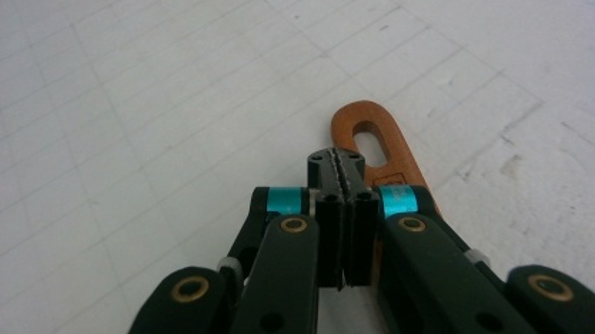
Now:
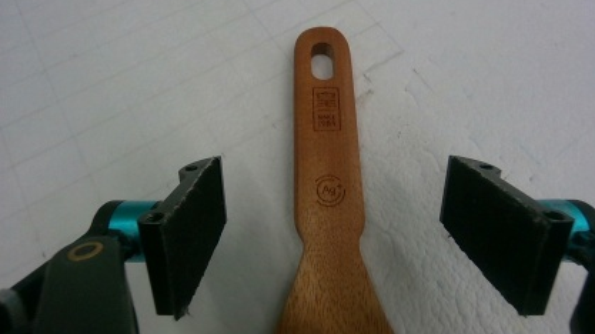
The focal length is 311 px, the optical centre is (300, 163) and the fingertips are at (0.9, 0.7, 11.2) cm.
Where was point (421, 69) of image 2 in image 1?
[572, 121]
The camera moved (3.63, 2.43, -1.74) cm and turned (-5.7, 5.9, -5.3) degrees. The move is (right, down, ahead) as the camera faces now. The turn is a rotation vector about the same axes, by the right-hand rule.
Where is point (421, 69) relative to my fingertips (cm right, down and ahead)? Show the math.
Match in image 1: (572, 121)
Lens distortion: small
With the camera's turn undone = (572, 121) rotated by (5.7, -5.9, 5.3) degrees = (527, 116)
Disparity in x = 527 - 421 = 106 px
Pixels from centre = 527 - 300 = 227 px
Depth = (focal length × move right - pixels from centre × move ahead) / disparity = (311 × 3.63 - 227 × (-1.74)) / 106 = (1128.93 - (-394.98)) / 106 = 1523.91 / 106 = 14.4 cm
Right of the camera = (x - centre x) × depth / focal length = (421 - 300) × 14.4 / 311 = 5.6 cm
Down from the camera = (y - centre y) × depth / focal length = (69 - 163) × 14.4 / 311 = -4.4 cm
From the fingertips = (right, down, depth) - fingertips = (5.6, -4.4, 14.4) - (0.9, 0.7, 11.2) = (4.7, -5.1, 3.2) cm
If I closed now, would that point be between the fingertips? no
